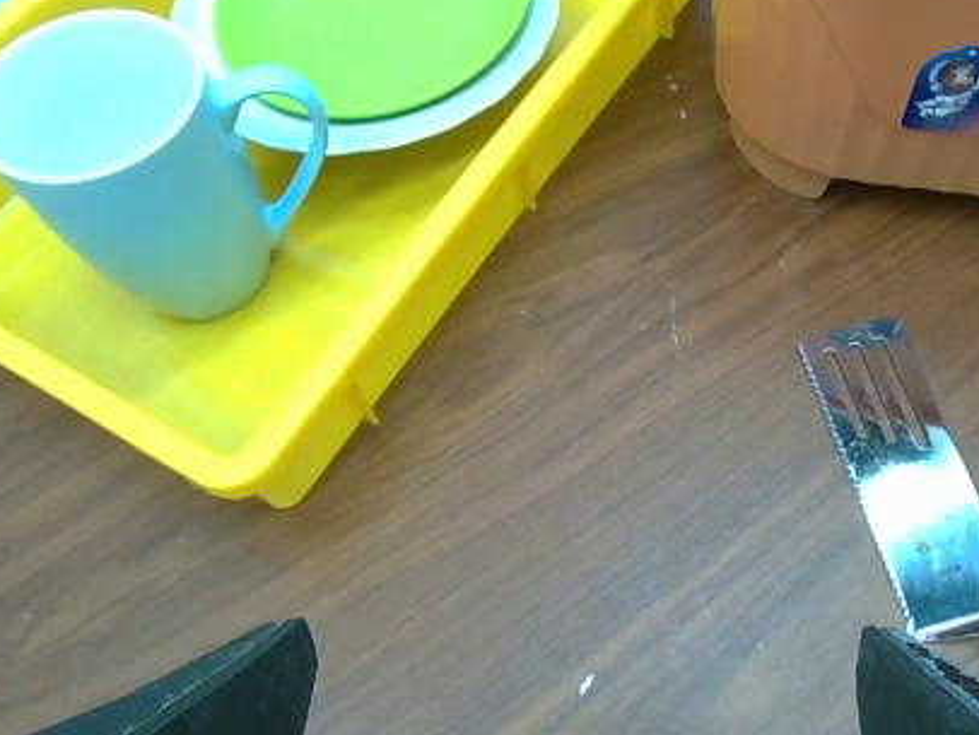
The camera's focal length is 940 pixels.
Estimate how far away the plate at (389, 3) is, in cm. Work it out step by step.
True size ≈ 14.4 cm
Opposite edges: (215, 13), (524, 13)
Size in the image = 524 - 215 = 309 px
Depth = focal length · true size / size in the image = 940 · 14.4 / 309 = 43.8 cm
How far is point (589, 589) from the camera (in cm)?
36.7
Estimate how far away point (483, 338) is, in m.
0.41
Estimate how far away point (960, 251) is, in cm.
42.4
